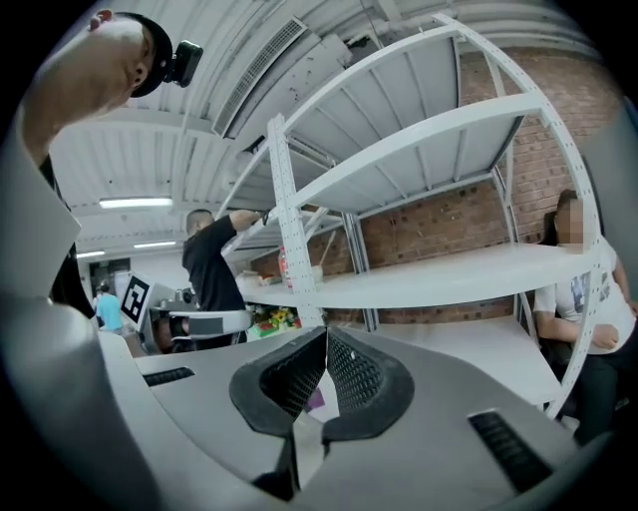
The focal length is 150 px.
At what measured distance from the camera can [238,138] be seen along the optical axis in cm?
125.0

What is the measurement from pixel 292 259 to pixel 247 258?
1855 mm

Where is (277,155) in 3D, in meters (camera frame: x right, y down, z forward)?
(-0.220, -0.494, 0.661)

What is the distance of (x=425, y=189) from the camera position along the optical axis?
75.0 cm

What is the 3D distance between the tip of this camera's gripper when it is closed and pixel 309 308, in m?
0.536

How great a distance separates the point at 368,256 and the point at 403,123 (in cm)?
95.2

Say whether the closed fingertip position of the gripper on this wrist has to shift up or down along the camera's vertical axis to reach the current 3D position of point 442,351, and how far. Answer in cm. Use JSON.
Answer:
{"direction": "down", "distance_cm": 42.3}

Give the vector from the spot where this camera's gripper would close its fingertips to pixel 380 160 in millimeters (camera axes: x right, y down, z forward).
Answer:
(179, -327, 278)

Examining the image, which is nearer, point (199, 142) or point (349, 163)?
point (349, 163)

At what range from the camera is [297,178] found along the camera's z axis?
1152 millimetres

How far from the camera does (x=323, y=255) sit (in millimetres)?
1390

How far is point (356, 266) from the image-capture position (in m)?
1.095

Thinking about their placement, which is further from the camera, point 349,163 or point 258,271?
point 258,271

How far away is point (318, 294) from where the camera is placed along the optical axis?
57.6 centimetres

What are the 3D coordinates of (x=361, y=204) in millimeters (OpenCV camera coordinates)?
(233, -290, 842)

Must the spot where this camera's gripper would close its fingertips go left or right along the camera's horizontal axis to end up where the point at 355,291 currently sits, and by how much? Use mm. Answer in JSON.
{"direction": "right", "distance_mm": 119}

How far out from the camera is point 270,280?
162.8 cm

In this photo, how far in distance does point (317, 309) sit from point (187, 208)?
3.607m

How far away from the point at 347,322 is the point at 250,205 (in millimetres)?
1451

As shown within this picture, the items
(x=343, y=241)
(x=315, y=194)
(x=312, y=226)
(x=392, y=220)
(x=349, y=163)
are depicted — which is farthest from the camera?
(x=343, y=241)

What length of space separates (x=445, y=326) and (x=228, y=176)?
7.071 feet

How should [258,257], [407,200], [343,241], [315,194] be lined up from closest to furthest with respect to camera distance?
[315,194], [407,200], [343,241], [258,257]

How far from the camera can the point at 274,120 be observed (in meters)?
0.670

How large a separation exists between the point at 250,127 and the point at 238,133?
0.186m

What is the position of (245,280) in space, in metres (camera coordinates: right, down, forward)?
(-0.963, 0.346, 1.779)

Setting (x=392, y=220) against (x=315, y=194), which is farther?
(x=392, y=220)

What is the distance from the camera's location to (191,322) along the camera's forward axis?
5.14 inches
